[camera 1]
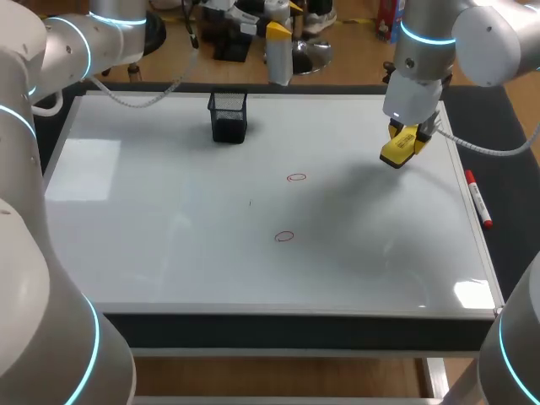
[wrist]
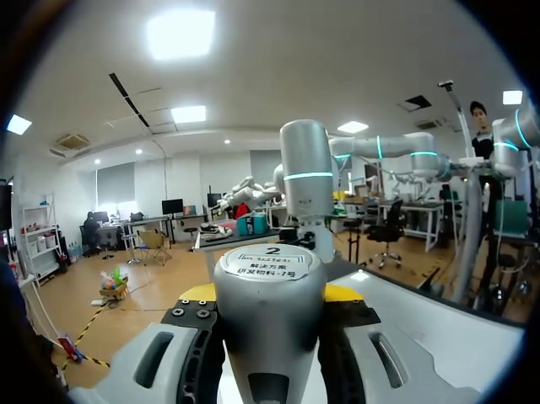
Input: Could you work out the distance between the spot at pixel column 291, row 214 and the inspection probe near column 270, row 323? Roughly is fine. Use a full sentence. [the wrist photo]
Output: The inspection probe near column 270, row 323 lies at a distance from the spot at pixel column 291, row 214 of about 0.3 meters.
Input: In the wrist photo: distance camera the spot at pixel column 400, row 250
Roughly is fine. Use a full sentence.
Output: The spot at pixel column 400, row 250 has a depth from the camera of 2.4 meters.
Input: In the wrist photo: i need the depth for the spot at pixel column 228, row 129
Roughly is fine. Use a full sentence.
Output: The photo places the spot at pixel column 228, row 129 at a depth of 3.5 meters.
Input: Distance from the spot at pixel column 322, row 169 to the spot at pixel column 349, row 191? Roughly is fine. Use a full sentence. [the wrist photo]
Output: The 3D distance between the spot at pixel column 349, row 191 and the spot at pixel column 322, row 169 comes to 4.9 meters.
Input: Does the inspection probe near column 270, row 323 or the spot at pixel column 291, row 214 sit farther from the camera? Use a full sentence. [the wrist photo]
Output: When the inspection probe near column 270, row 323 and the spot at pixel column 291, row 214 are compared by camera distance, the farther is the spot at pixel column 291, row 214.
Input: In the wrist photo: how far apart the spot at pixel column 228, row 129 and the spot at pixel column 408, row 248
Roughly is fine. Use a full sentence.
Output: distance from the spot at pixel column 228, row 129 to the spot at pixel column 408, row 248 is roughly 4.3 meters
